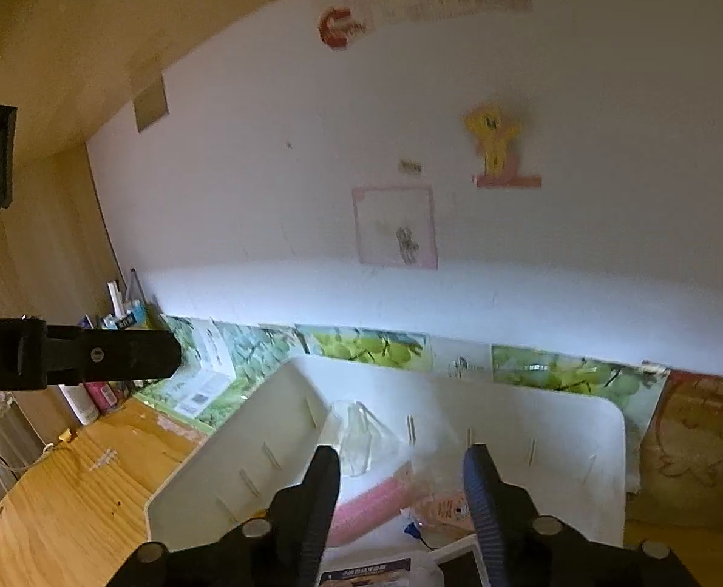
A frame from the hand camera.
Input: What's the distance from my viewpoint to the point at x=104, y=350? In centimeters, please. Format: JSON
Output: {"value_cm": 10.6}
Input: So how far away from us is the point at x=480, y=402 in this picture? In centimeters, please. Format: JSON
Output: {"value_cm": 28.8}
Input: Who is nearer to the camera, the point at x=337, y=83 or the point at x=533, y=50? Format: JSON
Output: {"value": "point at x=533, y=50"}
